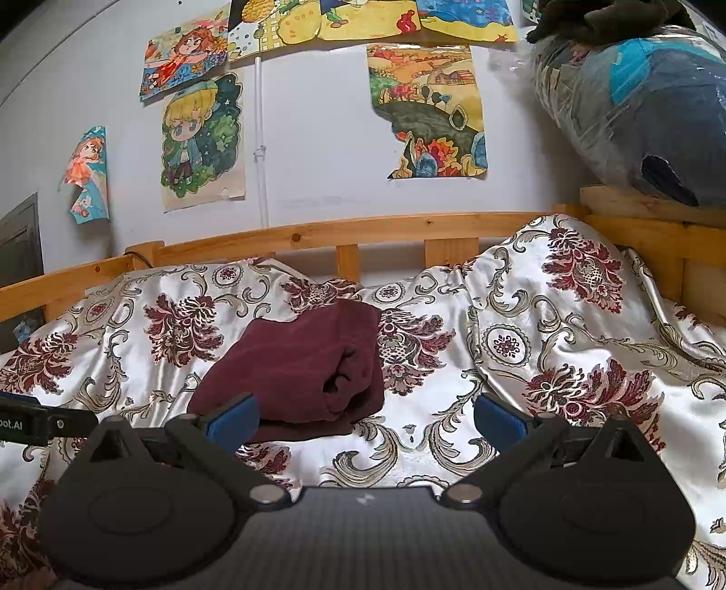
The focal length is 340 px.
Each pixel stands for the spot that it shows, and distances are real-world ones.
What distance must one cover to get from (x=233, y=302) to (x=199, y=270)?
113 mm

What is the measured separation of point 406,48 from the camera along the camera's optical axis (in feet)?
2.043

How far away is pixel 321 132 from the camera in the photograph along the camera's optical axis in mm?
701

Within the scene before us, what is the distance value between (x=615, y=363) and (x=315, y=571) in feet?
1.179

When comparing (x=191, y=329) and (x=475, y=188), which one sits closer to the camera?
(x=191, y=329)

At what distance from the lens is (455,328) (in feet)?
1.530

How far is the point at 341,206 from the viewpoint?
2.451ft

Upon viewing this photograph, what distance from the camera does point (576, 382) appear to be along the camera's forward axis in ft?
1.015

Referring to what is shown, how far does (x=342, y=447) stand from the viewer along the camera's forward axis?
309 mm

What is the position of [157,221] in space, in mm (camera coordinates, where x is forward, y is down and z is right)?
(771, -265, -580)

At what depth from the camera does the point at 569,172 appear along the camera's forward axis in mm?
675

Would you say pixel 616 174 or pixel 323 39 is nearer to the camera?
pixel 616 174

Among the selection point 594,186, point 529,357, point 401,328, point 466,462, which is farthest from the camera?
point 594,186

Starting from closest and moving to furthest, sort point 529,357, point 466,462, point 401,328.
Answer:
point 466,462
point 529,357
point 401,328

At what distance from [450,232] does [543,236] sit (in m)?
0.206

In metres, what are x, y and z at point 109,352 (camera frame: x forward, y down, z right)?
(0.394, 0.053, -0.387)

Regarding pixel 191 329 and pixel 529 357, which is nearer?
pixel 529 357

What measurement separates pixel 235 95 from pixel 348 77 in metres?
0.292

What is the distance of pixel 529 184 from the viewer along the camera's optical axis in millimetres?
699

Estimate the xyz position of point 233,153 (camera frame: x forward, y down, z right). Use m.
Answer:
(0.718, -0.407, -0.335)

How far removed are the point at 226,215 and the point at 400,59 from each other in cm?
57.7

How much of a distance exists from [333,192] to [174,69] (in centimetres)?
63.2

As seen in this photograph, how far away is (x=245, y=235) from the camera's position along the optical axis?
714 millimetres
